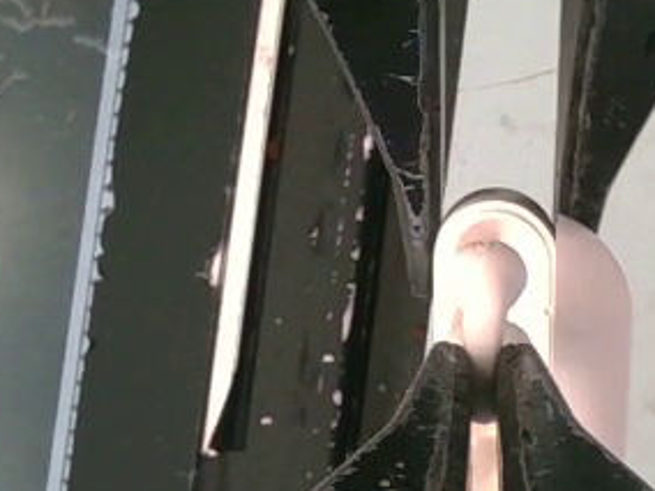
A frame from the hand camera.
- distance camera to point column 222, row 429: 448 millimeters
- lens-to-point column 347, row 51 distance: 160 millimeters
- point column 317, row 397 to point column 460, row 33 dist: 171 millimeters
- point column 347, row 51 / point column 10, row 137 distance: 359 millimeters
